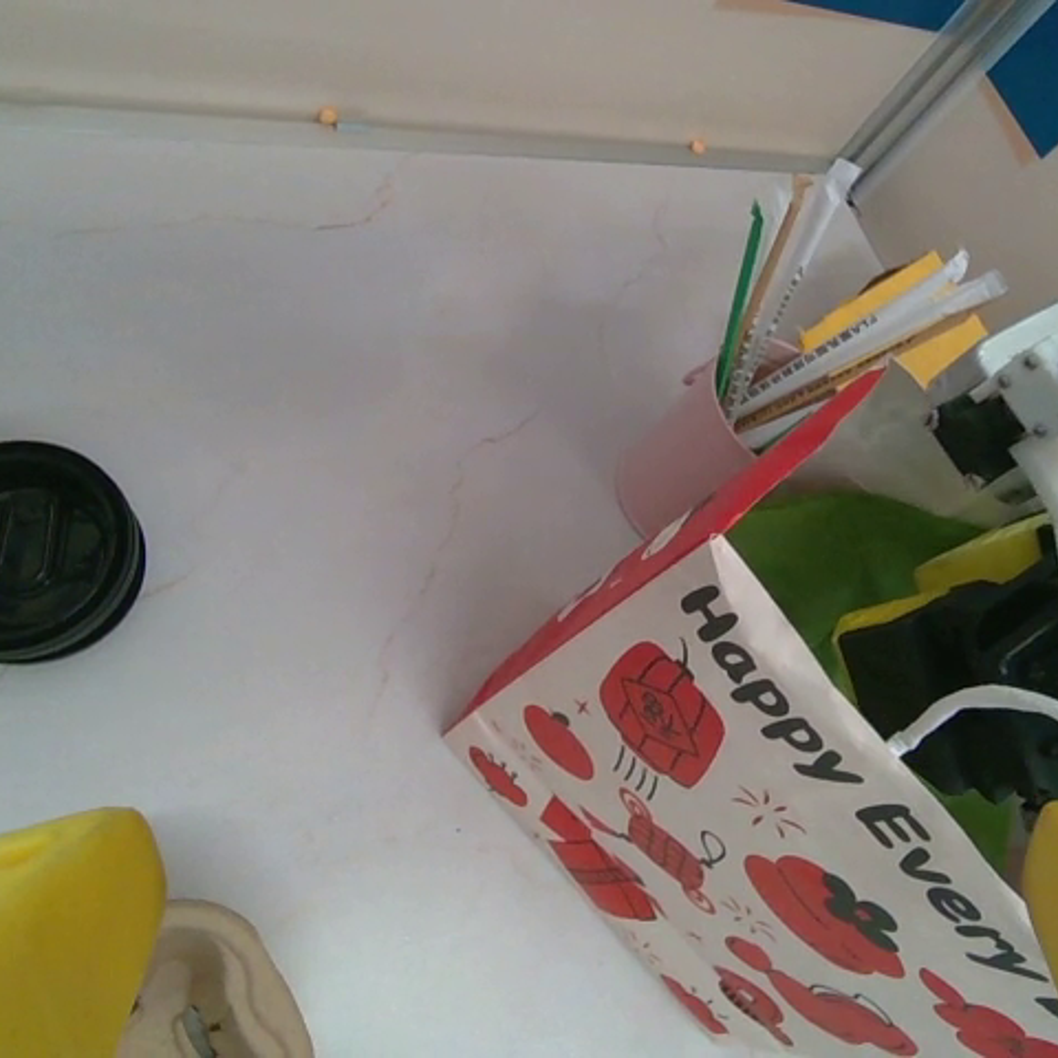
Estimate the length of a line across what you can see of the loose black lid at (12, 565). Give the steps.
Actual span ≈ 9.1 cm
Endpoints: (12, 441), (12, 662)
Span in the image = 662 - 441 = 221 px
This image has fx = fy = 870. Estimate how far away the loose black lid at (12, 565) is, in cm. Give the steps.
Depth = focal length * actual span / span in the image = 870 * 9.1 / 221 = 35.8 cm
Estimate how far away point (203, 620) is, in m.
0.411
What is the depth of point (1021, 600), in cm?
22.5
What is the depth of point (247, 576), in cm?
42.8
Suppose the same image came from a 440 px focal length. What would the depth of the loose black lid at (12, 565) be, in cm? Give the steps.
Depth = focal length * actual span / span in the image = 440 * 9.1 / 221 = 18.1 cm
